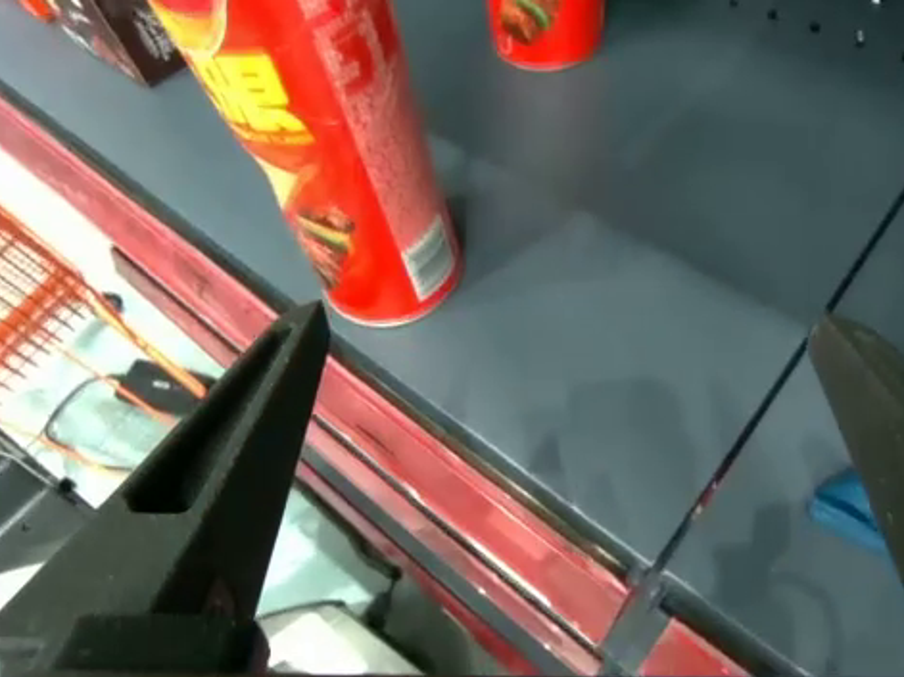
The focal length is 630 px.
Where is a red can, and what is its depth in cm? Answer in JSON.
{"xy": [298, 66], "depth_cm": 18.5}
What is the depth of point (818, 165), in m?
0.315
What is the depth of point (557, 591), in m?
0.252
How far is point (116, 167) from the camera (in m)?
0.370
